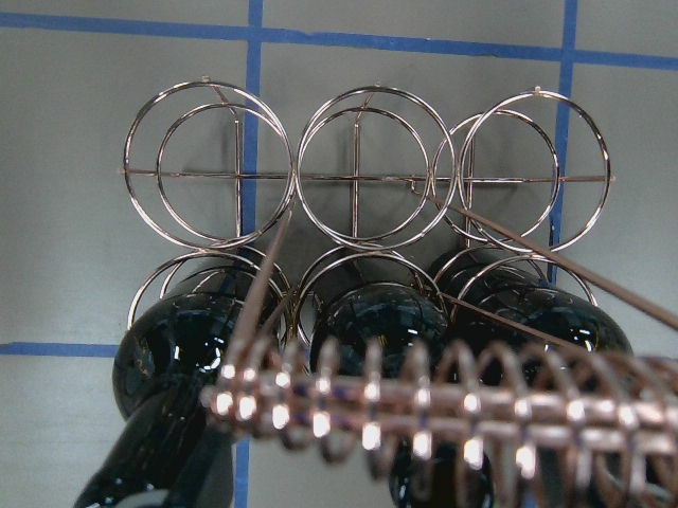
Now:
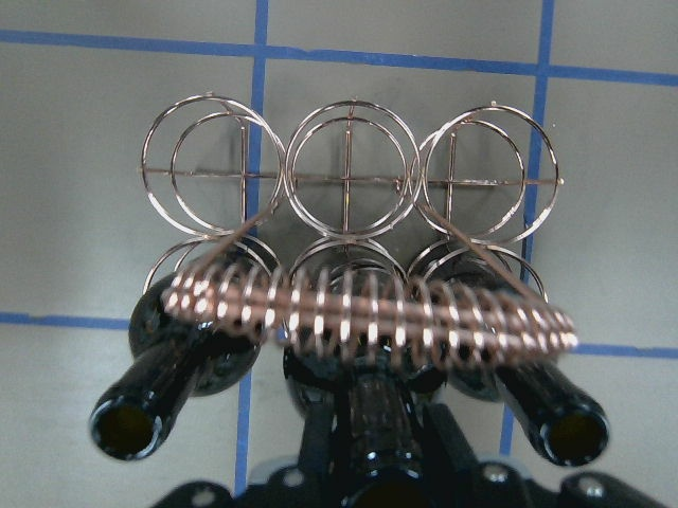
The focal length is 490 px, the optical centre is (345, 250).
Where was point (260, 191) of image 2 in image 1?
[257, 193]
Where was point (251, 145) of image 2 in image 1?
[246, 141]
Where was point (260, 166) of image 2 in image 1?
[257, 165]
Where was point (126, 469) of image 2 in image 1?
out of view
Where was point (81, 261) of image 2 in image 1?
[50, 279]
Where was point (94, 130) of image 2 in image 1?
[63, 126]
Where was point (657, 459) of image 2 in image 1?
out of view
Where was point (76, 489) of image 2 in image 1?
out of view
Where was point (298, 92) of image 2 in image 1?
[299, 81]
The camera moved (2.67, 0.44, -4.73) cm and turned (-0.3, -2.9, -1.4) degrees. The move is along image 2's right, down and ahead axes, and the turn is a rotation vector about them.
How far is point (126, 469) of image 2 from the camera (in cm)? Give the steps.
In image 1: out of view, so can't triangulate
Depth by eye ~ 44.0 cm
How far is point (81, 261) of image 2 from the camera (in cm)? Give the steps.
In image 1: (50, 279)
Lens distortion: small
Without the rotation = (50, 279) rotated by (0.3, 2.9, 1.4) degrees = (82, 269)
Disparity in y = 269 - 261 = 8 px, too small to triangulate
Depth by eye ~ 41.9 cm
